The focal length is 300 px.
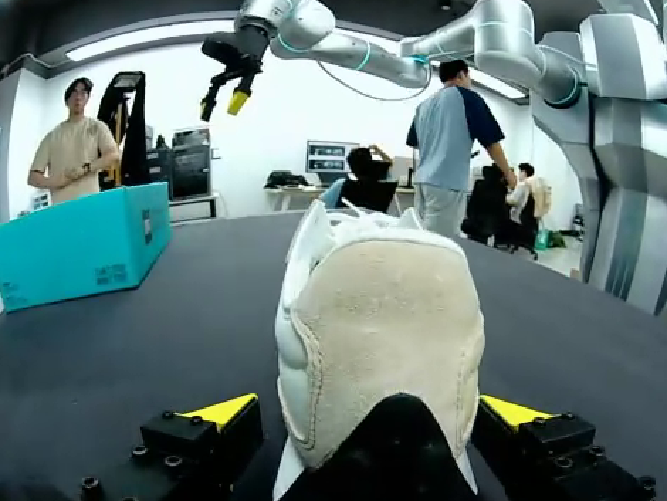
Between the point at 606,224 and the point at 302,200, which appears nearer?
the point at 606,224

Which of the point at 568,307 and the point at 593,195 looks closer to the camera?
the point at 568,307

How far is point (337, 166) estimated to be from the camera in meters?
3.243

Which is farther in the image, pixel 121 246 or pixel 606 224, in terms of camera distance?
pixel 606 224

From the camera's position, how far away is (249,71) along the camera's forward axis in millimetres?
430

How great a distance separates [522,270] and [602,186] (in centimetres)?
43.8

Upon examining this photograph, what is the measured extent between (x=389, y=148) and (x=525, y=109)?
290.9cm

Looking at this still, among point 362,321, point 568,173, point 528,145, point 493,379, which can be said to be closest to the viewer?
point 362,321

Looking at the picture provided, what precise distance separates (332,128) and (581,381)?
10.955 ft

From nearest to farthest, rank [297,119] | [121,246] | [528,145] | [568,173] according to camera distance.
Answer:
[121,246] → [297,119] → [568,173] → [528,145]

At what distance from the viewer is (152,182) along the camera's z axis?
2301 mm

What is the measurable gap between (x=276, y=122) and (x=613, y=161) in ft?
9.866

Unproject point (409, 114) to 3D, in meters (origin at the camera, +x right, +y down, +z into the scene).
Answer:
(0.900, -1.746, 3.434)

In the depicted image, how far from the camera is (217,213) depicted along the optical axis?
9.626ft

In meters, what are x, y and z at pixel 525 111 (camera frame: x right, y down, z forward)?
(3.189, -2.551, 4.019)

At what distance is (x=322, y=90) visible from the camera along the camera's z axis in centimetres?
301.7

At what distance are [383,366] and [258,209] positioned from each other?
3157 millimetres

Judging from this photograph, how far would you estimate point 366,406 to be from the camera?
57mm

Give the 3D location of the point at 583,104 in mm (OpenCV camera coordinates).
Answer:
(570, -380, 464)

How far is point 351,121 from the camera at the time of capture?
3207mm

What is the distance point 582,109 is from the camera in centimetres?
47.2

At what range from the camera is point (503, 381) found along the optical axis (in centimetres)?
17.7

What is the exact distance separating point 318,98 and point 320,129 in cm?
37.1
